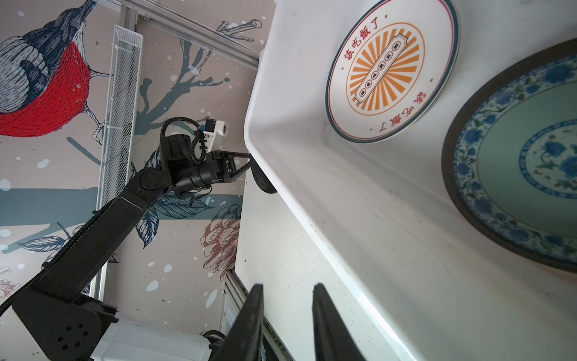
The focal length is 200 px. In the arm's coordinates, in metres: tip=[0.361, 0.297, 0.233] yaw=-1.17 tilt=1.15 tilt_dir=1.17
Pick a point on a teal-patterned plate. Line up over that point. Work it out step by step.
Teal-patterned plate: at (509, 148)
Going straight down, the gripper lands at: (429, 264)
Offset right in the picture ~ 0.057 m
Offset up in the picture ~ 0.090 m
Picture right, in the arm's axes = (cos(yaw), sin(yaw)) = (cos(-1.17), sin(-1.17)) = (0.390, -0.921)
Picture up, in the arm's axes = (-sin(yaw), cos(yaw)) = (0.921, 0.390)
Move = offset right * picture right + offset up * picture up = 0.057 * (0.390, -0.921) + 0.090 * (0.921, 0.390) = (0.105, -0.017) m
Target = tip + move = (0.361, 0.297) + (0.105, -0.017) = (0.466, 0.280) m
Length of the move = sqrt(0.105**2 + (-0.017)**2) = 0.106 m
Lined up to begin with (within 0.02 m)? 0.106 >= 0.02, so no
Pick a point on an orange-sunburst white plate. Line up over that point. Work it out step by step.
Orange-sunburst white plate: at (395, 57)
Going straight down, the gripper lands at: (429, 264)
Offset right in the picture ~ -0.019 m
Offset up in the picture ~ 0.231 m
Picture right, in the arm's axes = (cos(yaw), sin(yaw)) = (cos(-1.17), sin(-1.17)) = (0.390, -0.921)
Picture up, in the arm's axes = (-sin(yaw), cos(yaw)) = (0.921, 0.390)
Move = offset right * picture right + offset up * picture up = -0.019 * (0.390, -0.921) + 0.231 * (0.921, 0.390) = (0.205, 0.108) m
Target = tip + move = (0.361, 0.297) + (0.205, 0.108) = (0.566, 0.405) m
Length of the move = sqrt(0.205**2 + 0.108**2) = 0.232 m
Lined up to begin with (within 0.02 m)? 0.232 >= 0.02, so no
